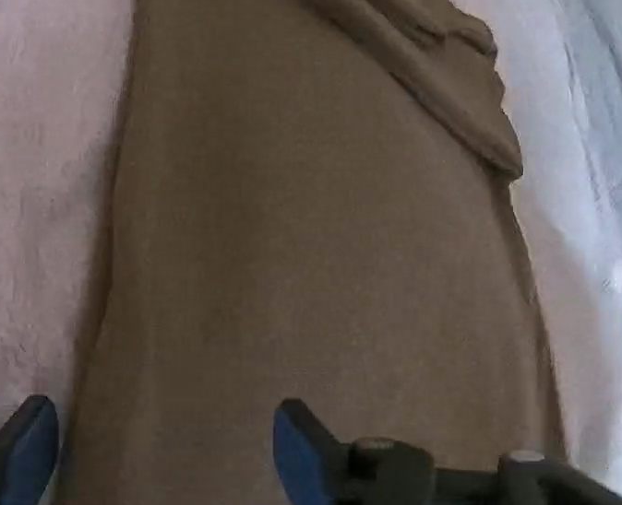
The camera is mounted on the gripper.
Tell me the distance between the camera and the point at 576,491. Use metres. A rough figure will do.
0.09
Tell me the distance between the camera and the point at 299,24. Use metres. A rough figure will do.
0.29
Tell me the distance between the camera and the point at 222,464. Use metres. A rough figure will do.
0.19
Tell me the distance between the camera and the point at 323,70. Use metres. A rough figure will do.
0.29
